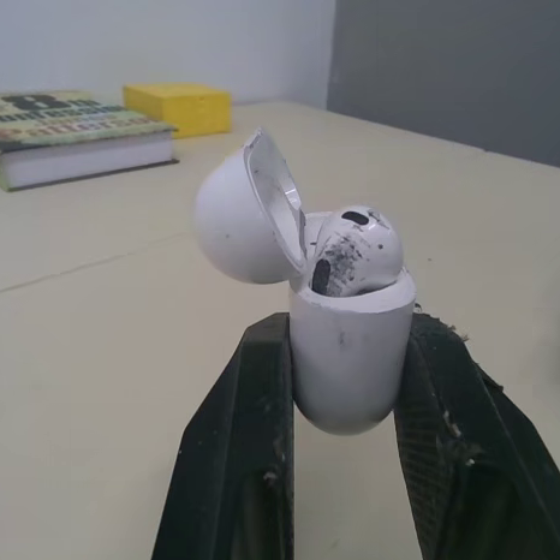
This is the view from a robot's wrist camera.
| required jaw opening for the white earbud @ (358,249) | 14 millimetres |
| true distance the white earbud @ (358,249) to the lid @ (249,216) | 17 millimetres |
